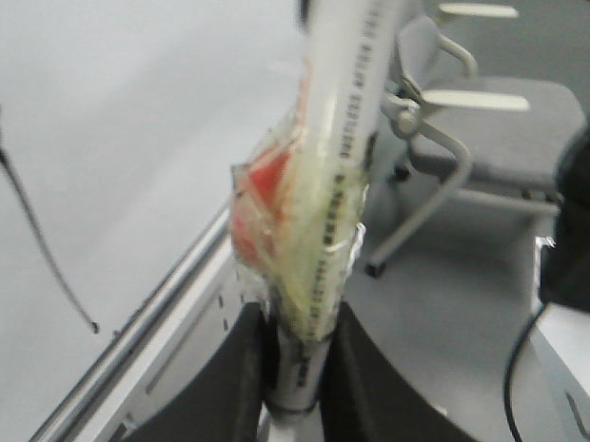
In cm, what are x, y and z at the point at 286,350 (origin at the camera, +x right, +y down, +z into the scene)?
(-0.2, 2.6, 9.7)

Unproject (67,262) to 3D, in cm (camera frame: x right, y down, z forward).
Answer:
(-13.7, 2.5, 28.7)

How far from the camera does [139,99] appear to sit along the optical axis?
0.308 metres

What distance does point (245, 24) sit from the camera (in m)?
0.409

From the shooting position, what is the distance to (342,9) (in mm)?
69

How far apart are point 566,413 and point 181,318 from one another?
0.386 metres

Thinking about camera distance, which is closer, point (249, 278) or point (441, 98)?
point (249, 278)

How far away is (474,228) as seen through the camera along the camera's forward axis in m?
1.600

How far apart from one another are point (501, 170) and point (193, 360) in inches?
38.59

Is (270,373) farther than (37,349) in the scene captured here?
No

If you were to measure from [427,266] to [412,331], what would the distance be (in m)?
0.250

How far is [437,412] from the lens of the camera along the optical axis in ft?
0.236

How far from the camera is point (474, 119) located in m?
1.315

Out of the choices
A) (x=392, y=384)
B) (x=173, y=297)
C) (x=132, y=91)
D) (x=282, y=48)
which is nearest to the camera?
(x=392, y=384)

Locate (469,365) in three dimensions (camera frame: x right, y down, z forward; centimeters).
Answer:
(45.3, 37.4, 124.1)

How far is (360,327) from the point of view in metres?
0.099

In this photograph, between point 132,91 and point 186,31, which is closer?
point 132,91

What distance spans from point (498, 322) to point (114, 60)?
1.307m

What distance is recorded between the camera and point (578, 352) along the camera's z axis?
448mm

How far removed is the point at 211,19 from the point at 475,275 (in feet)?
4.258

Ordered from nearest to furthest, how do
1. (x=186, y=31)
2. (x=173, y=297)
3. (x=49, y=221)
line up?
1. (x=49, y=221)
2. (x=186, y=31)
3. (x=173, y=297)

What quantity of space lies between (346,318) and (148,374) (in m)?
0.339

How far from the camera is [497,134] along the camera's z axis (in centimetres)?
127.3
